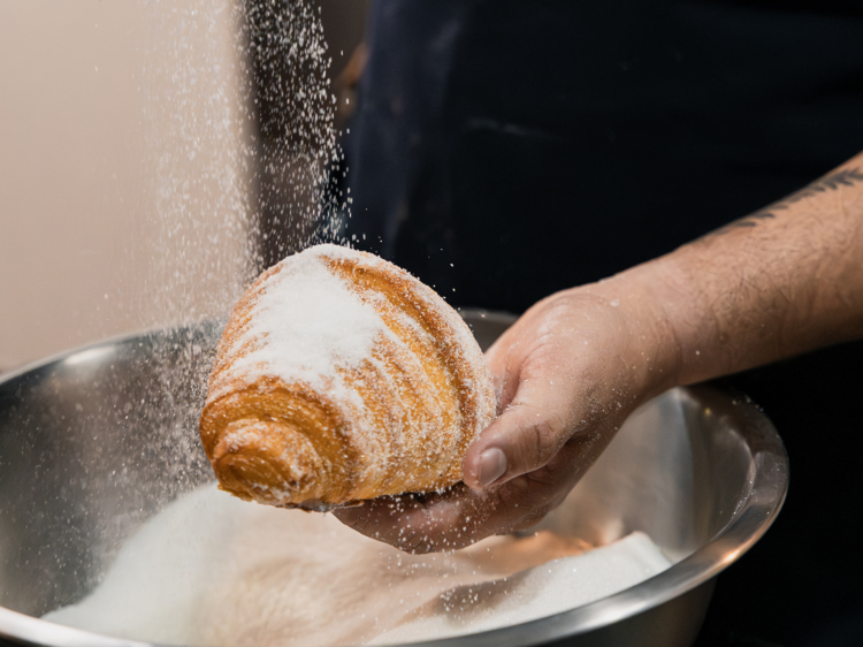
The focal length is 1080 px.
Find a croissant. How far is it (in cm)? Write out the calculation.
Location: (343, 386)
Endpoints: (203, 413), (483, 358)
Apparent span = √((483 − 203)² + (413 − 358)²) = 285 px
Physical span ≈ 10.5 cm
Distance = focal length × physical span / apparent span = 1080 × 10.5 / 285 = 39.8 cm
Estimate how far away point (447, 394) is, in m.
0.420
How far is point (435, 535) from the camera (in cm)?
45.3
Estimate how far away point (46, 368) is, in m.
0.524
